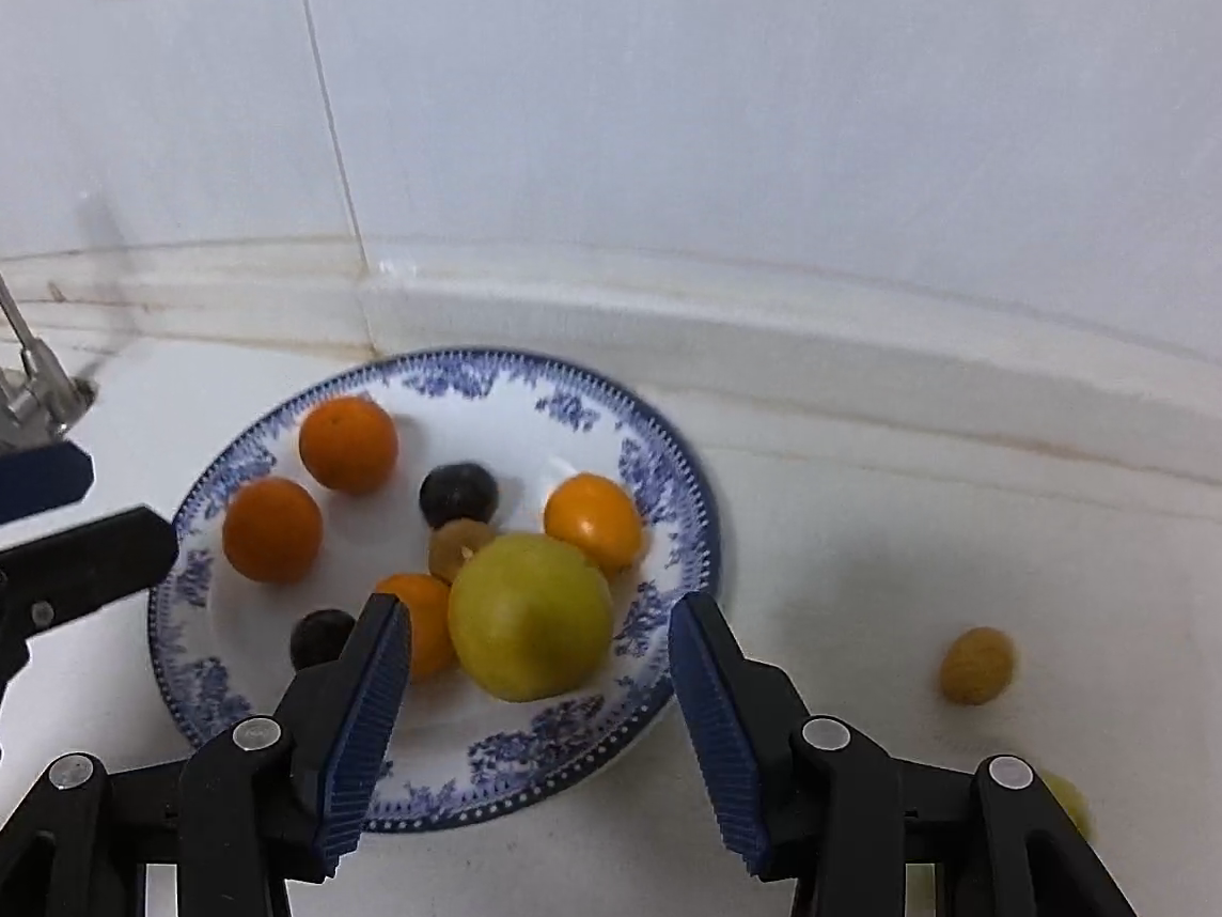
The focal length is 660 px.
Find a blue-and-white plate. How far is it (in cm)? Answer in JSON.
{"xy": [467, 759], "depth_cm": 17.1}
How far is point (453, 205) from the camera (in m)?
0.282
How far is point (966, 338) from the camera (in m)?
0.234
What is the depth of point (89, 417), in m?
0.332
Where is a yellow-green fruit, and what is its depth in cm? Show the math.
Location: (532, 609)
Edges: (524, 533), (535, 699)
Apparent size = sqrt((535 - 524)**2 + (699 - 533)**2) = 166 px
Real size ~ 4.6 cm
Distance from the camera = focal length * real size / apparent size = 660 * 4.6 / 166 = 18.3 cm
